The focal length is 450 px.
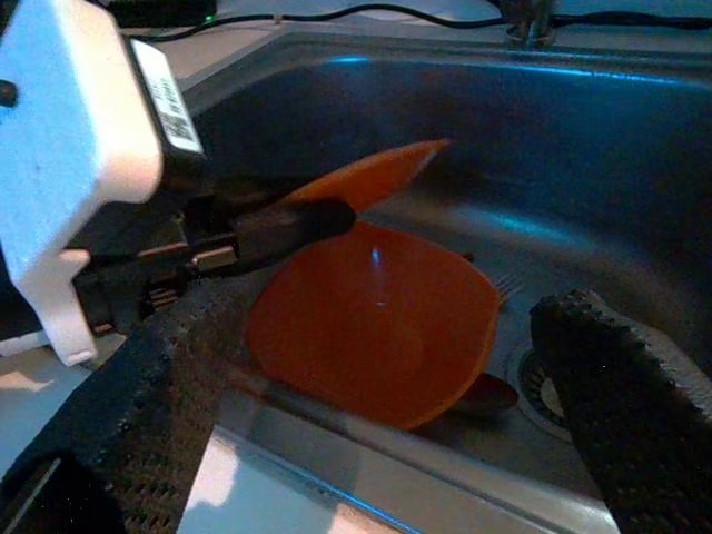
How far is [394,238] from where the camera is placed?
1.379ft

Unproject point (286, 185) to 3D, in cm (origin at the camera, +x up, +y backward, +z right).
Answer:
(2.7, -16.2, -2.5)

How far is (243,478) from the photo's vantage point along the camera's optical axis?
152 mm

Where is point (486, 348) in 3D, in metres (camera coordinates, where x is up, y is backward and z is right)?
(-0.064, -0.327, 0.097)

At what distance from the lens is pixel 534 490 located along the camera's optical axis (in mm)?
143

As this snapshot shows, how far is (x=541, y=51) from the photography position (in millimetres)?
392

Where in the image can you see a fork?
(505, 292)

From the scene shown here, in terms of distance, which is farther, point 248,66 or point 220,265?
point 248,66

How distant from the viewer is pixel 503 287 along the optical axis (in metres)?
0.437

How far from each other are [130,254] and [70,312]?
0.071 ft

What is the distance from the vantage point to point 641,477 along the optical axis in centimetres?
6.9

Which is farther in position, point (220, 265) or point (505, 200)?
point (505, 200)

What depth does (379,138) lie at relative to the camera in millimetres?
485

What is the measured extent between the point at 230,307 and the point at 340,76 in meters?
0.415

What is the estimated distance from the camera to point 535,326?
9.9 centimetres

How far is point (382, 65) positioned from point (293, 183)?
1.067 feet

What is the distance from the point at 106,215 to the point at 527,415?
362 mm

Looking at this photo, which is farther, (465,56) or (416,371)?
(465,56)

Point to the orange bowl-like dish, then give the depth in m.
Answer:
(378, 335), 0.393 m
